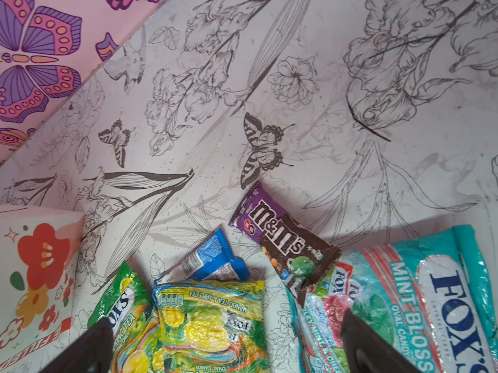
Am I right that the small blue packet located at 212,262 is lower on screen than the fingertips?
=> No.
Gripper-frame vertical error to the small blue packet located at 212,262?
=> 0.106 meters down.
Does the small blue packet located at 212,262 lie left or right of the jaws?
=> Left.
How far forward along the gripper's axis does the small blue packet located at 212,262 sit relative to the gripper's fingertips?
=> 0.159 meters.
